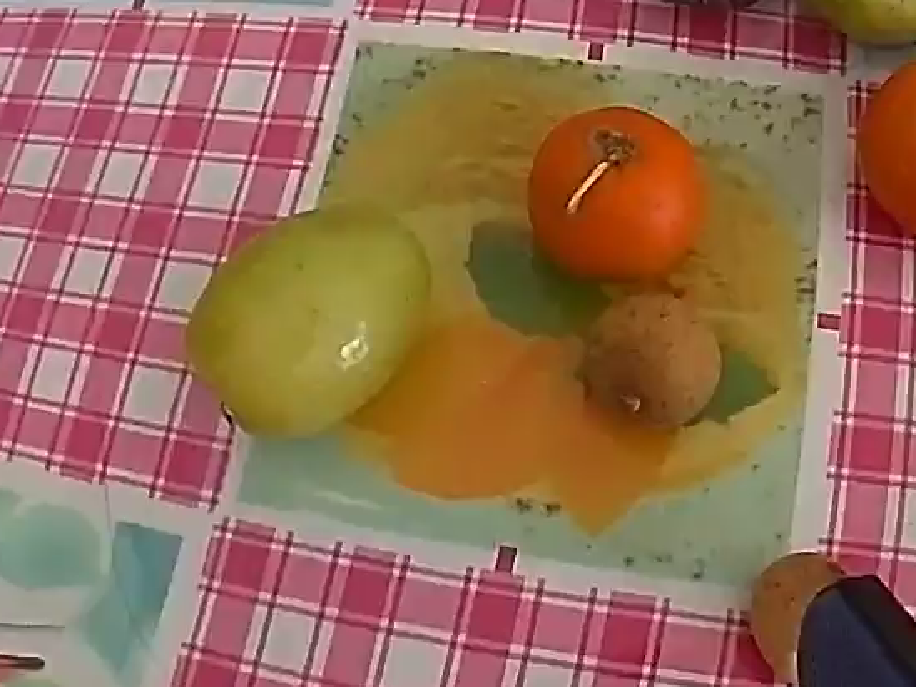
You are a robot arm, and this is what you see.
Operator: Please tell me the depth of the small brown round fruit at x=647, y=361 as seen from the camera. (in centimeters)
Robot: ~17.7 centimeters.
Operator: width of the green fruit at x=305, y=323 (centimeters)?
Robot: ~4.6 centimeters.
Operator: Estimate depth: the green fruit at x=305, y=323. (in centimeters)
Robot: ~18.0 centimeters.
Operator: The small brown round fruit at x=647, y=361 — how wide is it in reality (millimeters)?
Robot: ~25 millimeters.
